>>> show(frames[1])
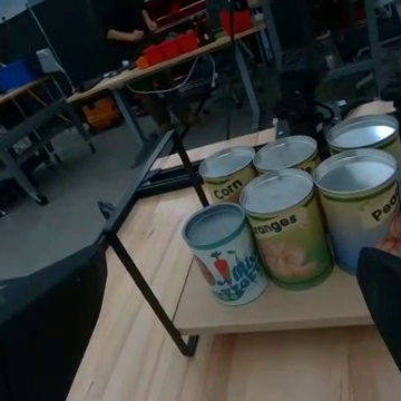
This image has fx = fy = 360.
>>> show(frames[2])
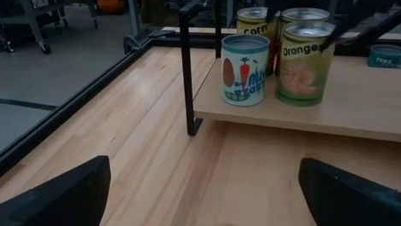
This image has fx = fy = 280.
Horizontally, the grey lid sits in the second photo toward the right.
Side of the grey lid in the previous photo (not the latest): right.
